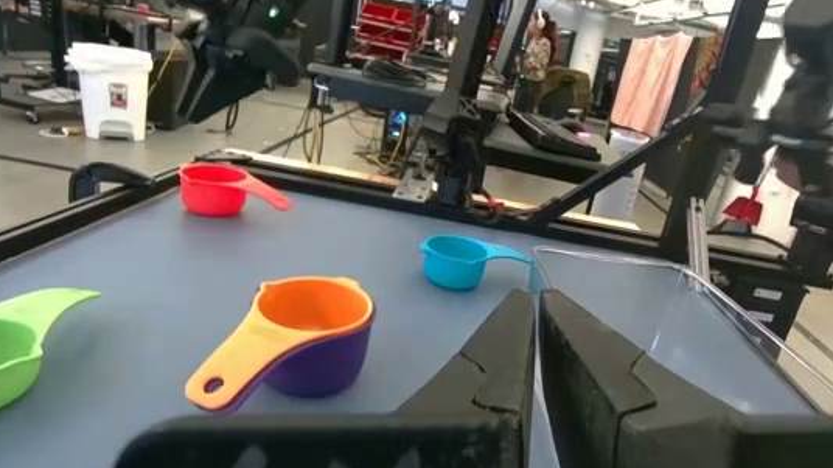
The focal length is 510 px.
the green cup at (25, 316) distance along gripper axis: 0.180 meters
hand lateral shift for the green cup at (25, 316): 0.307 meters left
